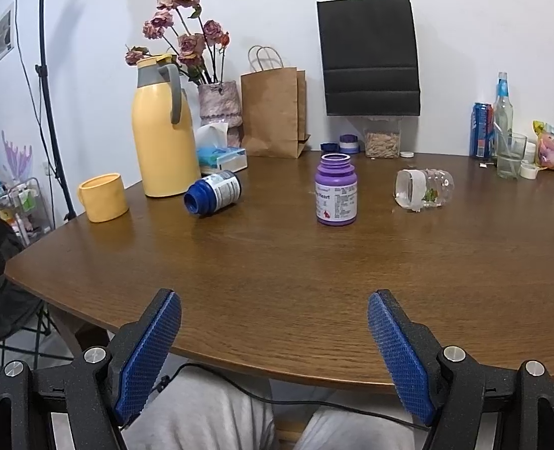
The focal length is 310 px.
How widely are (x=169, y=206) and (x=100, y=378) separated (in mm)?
564

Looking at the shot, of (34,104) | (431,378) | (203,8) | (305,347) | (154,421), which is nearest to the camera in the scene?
(431,378)

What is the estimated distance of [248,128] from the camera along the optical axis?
930 millimetres

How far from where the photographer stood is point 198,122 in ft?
3.026

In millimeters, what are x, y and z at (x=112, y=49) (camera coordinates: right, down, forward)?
(-684, -715, 991)

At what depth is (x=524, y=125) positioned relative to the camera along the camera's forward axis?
0.689 meters

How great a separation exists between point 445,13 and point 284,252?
0.827 metres

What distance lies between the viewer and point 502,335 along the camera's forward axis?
21.9 centimetres

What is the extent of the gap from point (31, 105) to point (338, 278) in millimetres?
1925

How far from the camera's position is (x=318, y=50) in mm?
806

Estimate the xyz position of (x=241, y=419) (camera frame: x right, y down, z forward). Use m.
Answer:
(-0.045, 0.252, 0.341)

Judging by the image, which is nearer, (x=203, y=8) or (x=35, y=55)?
(x=203, y=8)

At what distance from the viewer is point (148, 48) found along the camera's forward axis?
0.947 m

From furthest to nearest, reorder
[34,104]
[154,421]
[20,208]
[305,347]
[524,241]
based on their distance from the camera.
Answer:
[20,208]
[34,104]
[524,241]
[154,421]
[305,347]

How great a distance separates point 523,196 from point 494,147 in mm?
318

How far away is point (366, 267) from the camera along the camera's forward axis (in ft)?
1.165

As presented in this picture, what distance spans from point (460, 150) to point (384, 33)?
428mm

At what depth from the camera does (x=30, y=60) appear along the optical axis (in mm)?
1139

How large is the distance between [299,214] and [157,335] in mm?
428

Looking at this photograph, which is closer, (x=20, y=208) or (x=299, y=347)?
(x=299, y=347)

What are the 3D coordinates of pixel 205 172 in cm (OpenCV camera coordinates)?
(-18.3, -13.4, 76.2)

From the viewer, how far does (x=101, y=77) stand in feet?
3.481

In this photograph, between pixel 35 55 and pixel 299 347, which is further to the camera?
pixel 35 55
